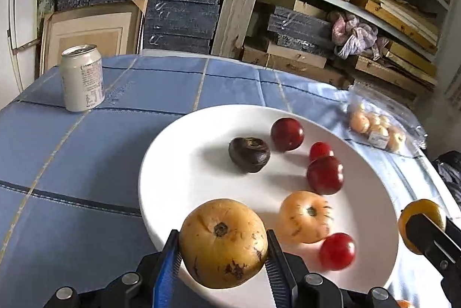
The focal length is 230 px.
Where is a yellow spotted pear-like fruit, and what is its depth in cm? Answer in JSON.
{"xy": [223, 243], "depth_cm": 9.7}
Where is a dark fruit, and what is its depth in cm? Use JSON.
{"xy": [249, 154], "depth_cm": 22.4}
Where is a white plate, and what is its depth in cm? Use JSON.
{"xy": [185, 162], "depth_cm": 22.1}
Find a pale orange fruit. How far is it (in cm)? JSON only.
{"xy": [306, 217], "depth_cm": 16.7}
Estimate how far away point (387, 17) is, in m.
0.778
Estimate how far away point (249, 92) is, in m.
0.389
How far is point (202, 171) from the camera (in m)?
0.224
